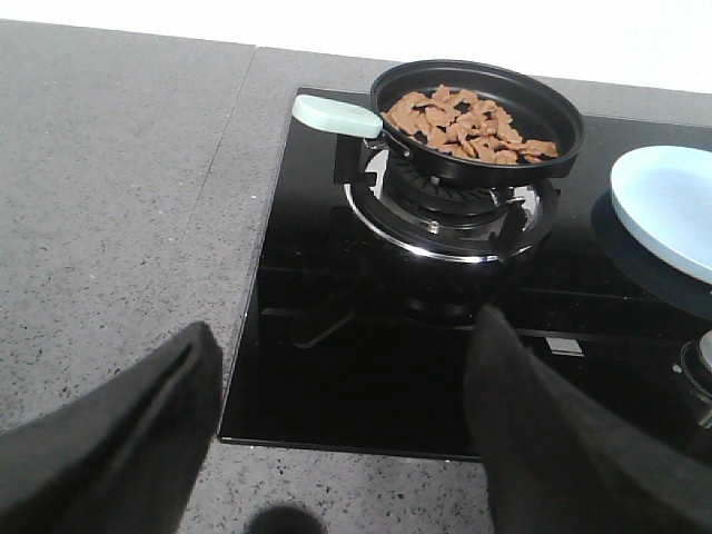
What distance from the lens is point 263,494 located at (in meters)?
0.278

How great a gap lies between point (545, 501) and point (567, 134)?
38.1cm

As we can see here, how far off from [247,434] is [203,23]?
0.528m

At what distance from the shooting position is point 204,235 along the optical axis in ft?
1.360

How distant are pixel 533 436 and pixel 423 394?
0.244 m

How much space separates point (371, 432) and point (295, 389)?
0.050 meters

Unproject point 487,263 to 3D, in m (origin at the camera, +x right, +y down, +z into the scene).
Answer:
(0.100, 0.016, 0.416)

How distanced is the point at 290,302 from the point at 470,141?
17.9 centimetres

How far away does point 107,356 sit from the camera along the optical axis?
1.080ft

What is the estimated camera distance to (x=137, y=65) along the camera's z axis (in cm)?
60.3

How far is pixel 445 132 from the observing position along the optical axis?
1.379ft

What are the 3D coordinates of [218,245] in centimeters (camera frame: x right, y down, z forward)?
(-10.3, 0.2, 40.8)

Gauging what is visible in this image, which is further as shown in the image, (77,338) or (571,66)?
(571,66)

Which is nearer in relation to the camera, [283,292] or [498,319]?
[498,319]

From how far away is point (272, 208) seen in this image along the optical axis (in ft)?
1.448

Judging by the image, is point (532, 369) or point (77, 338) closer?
point (532, 369)

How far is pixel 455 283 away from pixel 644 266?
15.9cm

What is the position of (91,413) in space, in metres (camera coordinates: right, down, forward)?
(-0.037, 0.024, 0.077)

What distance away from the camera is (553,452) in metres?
0.085

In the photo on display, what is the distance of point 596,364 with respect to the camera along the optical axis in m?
0.357

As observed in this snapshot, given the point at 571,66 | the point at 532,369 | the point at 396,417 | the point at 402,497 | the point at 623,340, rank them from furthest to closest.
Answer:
1. the point at 571,66
2. the point at 623,340
3. the point at 396,417
4. the point at 402,497
5. the point at 532,369

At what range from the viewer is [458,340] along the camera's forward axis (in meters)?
0.360

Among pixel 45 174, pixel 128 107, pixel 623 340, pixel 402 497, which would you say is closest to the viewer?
pixel 402 497
